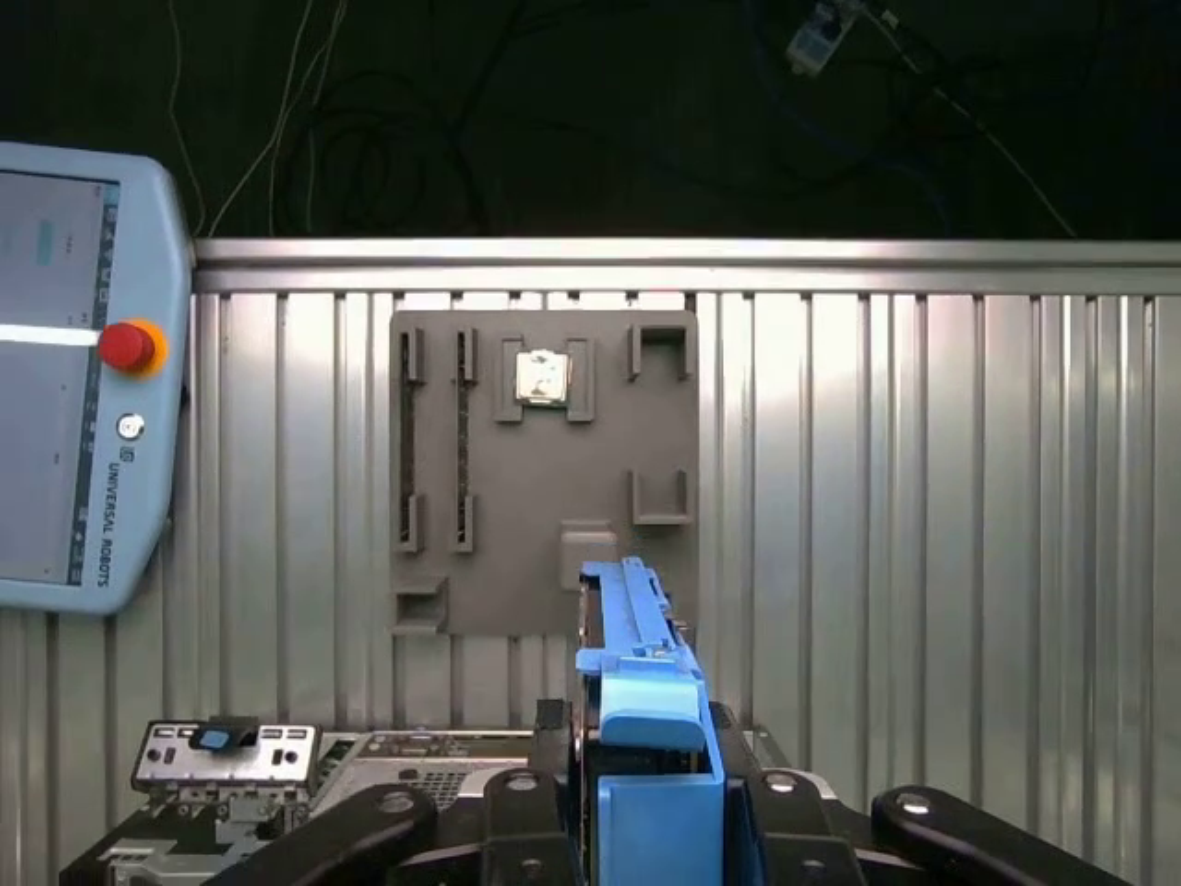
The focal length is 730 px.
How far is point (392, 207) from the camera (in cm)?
133.7
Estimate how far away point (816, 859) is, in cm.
9.0
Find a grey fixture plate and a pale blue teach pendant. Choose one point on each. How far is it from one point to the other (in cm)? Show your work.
Grey fixture plate: at (547, 473), depth ≈ 49.0 cm
Pale blue teach pendant: at (72, 370), depth ≈ 46.4 cm
Difference in the image plane ≈ 31.1 cm
Depth difference = 49.0 − 46.4 = 2.6 cm
Distance = √(difference in the image plane² + depth difference²) = √(31.1² + 2.6²) = 31.2 cm
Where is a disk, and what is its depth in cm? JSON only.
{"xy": [637, 709], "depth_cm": 12.5}
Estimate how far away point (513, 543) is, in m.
0.491
